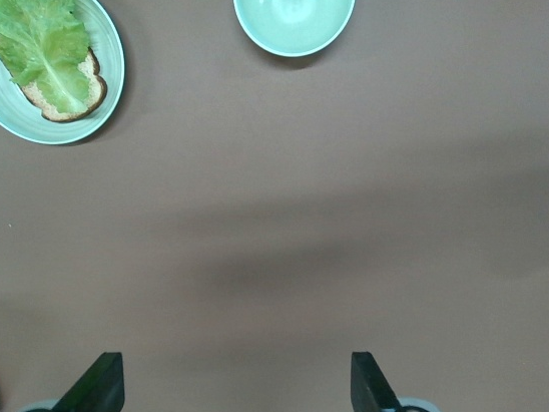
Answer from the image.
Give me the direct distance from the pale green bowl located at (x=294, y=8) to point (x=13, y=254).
20.1 inches.

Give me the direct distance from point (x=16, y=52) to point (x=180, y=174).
9.6 inches.

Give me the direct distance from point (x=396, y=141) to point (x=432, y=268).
7.4 inches.

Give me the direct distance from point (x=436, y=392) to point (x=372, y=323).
6.3 inches.

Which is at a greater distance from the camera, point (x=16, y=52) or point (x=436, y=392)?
Point (x=436, y=392).

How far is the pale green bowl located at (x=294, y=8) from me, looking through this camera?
18.6 inches.

